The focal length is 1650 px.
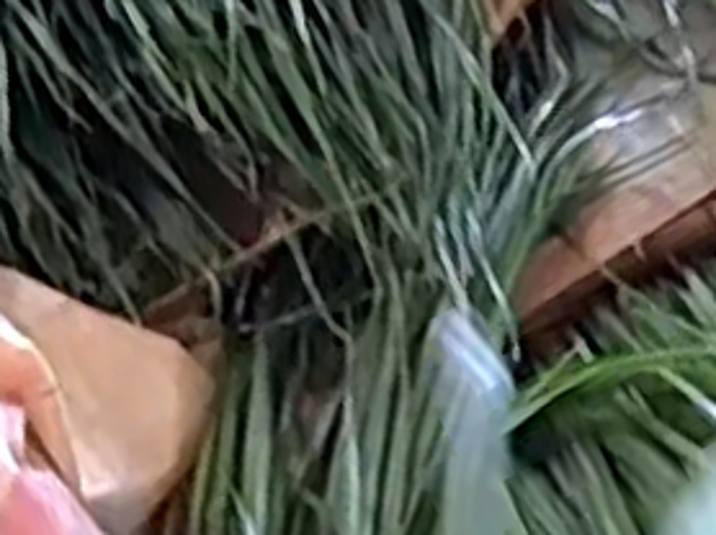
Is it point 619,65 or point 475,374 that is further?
point 619,65

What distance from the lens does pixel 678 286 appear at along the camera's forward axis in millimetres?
749

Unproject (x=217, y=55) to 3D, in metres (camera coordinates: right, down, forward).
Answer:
(-0.065, -0.098, 0.761)

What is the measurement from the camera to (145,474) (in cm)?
71.5

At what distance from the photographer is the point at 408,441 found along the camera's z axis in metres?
0.684

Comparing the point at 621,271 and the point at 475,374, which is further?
the point at 621,271

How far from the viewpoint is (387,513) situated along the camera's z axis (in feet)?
2.190

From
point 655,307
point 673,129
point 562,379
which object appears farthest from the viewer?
point 673,129

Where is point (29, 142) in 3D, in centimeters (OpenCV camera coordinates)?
(-15.6, -6.0, 79.2)

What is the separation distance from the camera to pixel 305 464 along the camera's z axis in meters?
0.735

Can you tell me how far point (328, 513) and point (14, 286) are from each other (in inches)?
7.35

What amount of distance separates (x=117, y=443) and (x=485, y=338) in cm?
16.5

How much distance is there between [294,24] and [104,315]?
6.28 inches

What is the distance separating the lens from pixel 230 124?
2.512 ft

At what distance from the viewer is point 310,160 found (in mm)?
745

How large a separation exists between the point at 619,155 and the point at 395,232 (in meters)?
0.132

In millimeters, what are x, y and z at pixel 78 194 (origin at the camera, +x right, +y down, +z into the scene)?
(-132, -35, 790)

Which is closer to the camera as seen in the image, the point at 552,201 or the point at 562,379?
the point at 562,379

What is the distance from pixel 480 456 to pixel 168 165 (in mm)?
219

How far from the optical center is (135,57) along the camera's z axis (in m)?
0.788

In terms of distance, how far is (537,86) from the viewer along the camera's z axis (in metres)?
0.825

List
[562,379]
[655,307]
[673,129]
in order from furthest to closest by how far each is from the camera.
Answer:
[673,129], [655,307], [562,379]

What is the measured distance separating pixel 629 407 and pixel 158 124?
26.4cm
